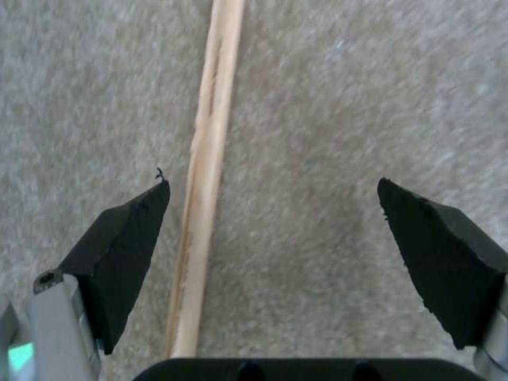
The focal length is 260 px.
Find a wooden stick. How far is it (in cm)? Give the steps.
Position in the image: (207, 148)
Edge pixels: (188, 176), (219, 180)
Size in the image = √((219 − 188)² + (180 − 176)²) = 31 px
Actual size ≈ 1.7 cm
Depth = focal length × actual size / size in the image = 260 × 1.7 / 31 = 14.3 cm
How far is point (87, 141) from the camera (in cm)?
16.2
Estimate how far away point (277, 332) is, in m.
0.133
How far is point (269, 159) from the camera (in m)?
0.147
